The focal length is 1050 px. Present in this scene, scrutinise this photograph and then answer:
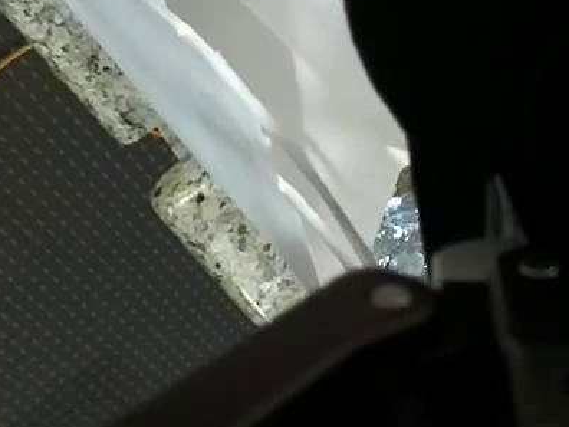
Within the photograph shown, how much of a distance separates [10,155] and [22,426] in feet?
1.776

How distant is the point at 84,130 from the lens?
1643mm

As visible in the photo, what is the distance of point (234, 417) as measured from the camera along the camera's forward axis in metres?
0.103

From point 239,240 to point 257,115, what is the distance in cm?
31.5

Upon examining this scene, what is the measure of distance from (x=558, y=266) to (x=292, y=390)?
0.138 feet

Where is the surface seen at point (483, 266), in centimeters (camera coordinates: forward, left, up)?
(13.1, -2.5, -0.7)

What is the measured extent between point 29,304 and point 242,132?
1475 mm

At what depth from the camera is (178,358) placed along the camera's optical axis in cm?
197.7

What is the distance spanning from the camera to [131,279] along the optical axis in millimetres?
1836

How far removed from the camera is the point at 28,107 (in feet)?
5.207

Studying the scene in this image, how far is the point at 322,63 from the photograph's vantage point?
18.15 inches

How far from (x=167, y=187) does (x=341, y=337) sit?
0.532 m

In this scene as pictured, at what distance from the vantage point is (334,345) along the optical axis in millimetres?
114

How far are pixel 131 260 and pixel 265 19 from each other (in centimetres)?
134.5

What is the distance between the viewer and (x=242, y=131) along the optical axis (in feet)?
1.202

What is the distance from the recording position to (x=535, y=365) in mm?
101

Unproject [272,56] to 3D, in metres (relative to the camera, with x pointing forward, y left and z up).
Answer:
(0.484, 0.005, 0.073)

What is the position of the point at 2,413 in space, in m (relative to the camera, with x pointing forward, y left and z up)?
(1.877, 0.474, -0.335)
